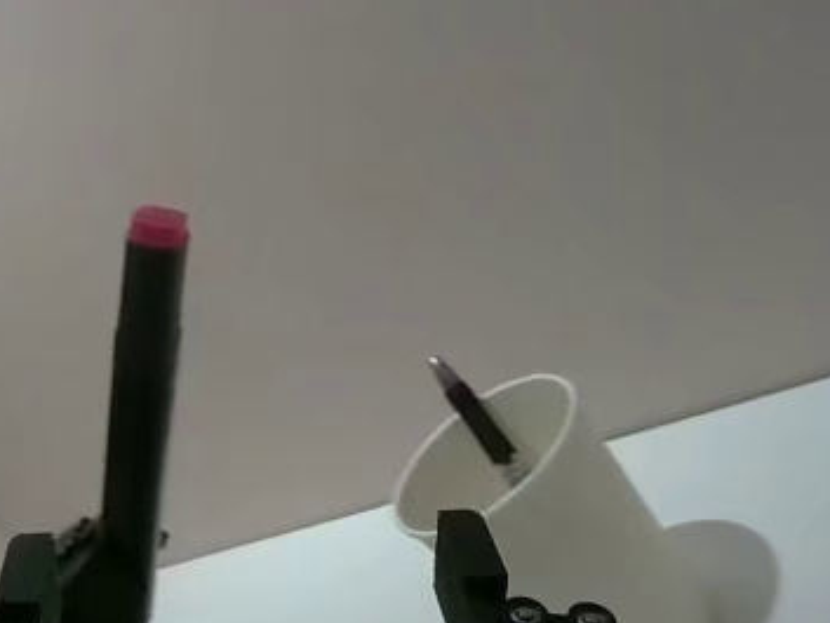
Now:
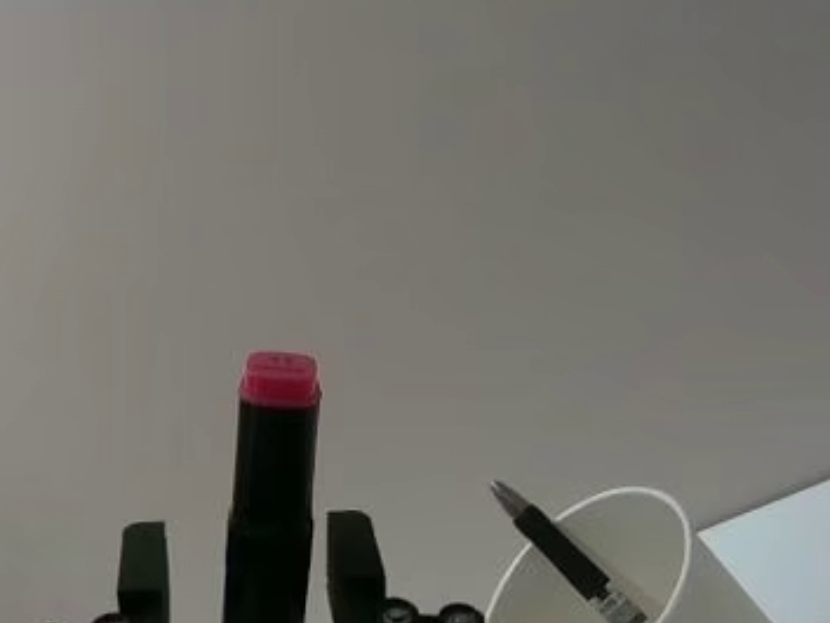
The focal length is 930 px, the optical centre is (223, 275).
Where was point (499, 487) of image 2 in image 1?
[439, 364]
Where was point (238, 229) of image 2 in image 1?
[249, 111]
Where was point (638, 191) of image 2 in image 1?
[606, 111]
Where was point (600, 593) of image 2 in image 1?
[506, 460]
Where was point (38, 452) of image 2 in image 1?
[65, 298]
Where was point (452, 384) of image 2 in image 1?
[429, 272]
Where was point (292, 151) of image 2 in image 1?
[300, 44]
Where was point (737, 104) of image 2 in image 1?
[700, 38]
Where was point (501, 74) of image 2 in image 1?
out of view
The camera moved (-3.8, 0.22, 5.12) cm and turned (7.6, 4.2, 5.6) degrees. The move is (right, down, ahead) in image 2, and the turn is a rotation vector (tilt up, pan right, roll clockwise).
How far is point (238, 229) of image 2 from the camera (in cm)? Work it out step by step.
Match in image 1: (249, 111)
Lens distortion: small
Without the rotation = (249, 111) rotated by (-7.6, -4.2, -5.6) degrees = (171, 237)
Disparity in x = 171 - 238 = -67 px
Pixels from centre = 171 - 223 = -52 px
Depth = (focal length · move right - pixels from centre · move ahead) / disparity = (930 · (-3.8) - (-52) · 5.12) / (-67) = (-3534 - (-266.24)) / (-67) = -3267.76 / (-67) = 48.8 cm
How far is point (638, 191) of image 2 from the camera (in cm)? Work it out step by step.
Match in image 1: (606, 111)
Lens distortion: small
Without the rotation = (606, 111) rotated by (-7.6, -4.2, -5.6) degrees = (512, 207)
Disparity in x = 512 - 638 = -126 px
Pixels from centre = 512 - 223 = 289 px
Depth = (focal length · move right - pixels from centre · move ahead) / disparity = (930 · (-3.8) - 289 · 5.12) / (-126) = (-3534 - 1479.68) / (-126) = -5013.68 / (-126) = 39.8 cm
